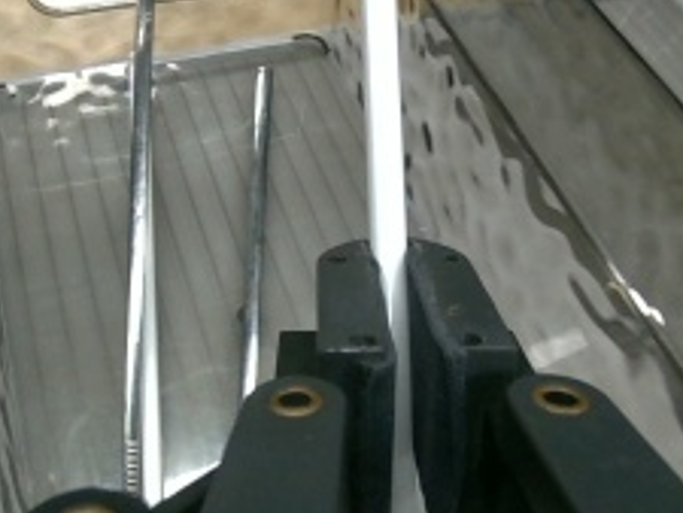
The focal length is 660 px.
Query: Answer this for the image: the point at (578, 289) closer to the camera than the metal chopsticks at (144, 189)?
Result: yes
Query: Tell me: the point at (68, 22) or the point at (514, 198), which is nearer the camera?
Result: point at (514, 198)
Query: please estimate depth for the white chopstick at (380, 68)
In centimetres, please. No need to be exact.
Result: 11
